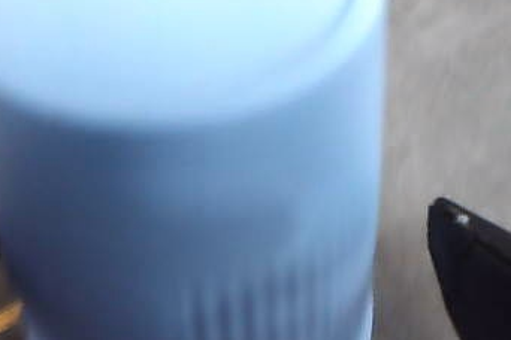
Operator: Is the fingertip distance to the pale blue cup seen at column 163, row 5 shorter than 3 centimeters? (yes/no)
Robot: No.
